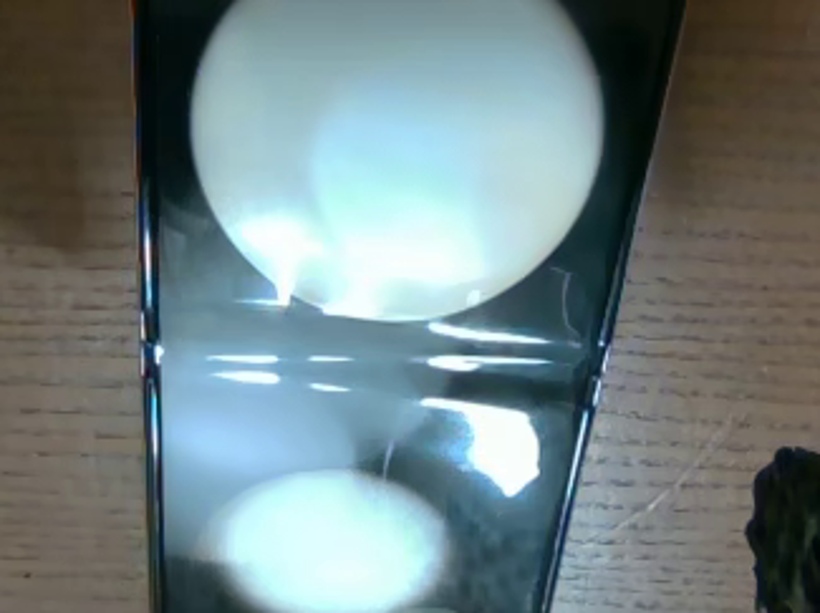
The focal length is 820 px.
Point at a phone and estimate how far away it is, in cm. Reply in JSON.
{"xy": [402, 182], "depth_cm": 11.3}
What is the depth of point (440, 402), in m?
0.127
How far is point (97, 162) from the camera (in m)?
0.120
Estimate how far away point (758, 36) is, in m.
0.113
